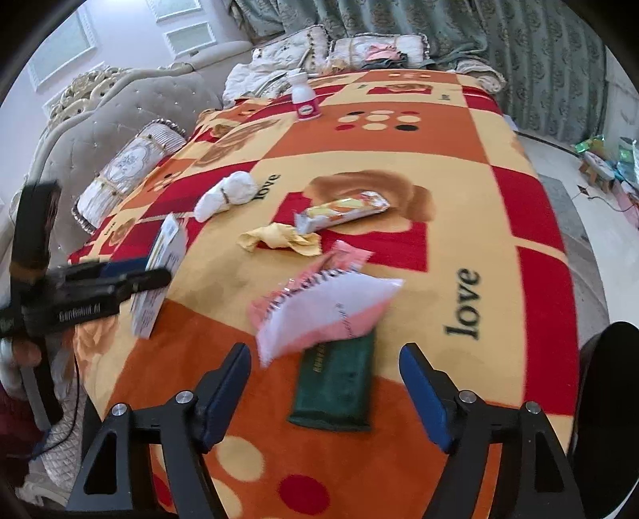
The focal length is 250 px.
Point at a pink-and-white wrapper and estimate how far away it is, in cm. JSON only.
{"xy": [324, 308], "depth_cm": 13.5}
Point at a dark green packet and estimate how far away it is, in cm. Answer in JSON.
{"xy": [336, 387], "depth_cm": 13.5}
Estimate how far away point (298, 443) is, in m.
0.130
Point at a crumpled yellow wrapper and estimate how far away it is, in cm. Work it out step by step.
Pixel: (280, 240)
Opposite edges: (279, 248), (281, 223)
Apparent span = sqrt((281 - 279)^2 + (248 - 223)^2) = 25 px
True span ≈ 2.3 cm
Distance = focal length * true span / apparent span = 250 * 2.3 / 25 = 23.0 cm
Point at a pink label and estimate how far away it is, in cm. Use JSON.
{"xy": [306, 100], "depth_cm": 39.1}
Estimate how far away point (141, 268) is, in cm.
20.6
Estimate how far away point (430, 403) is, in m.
0.076
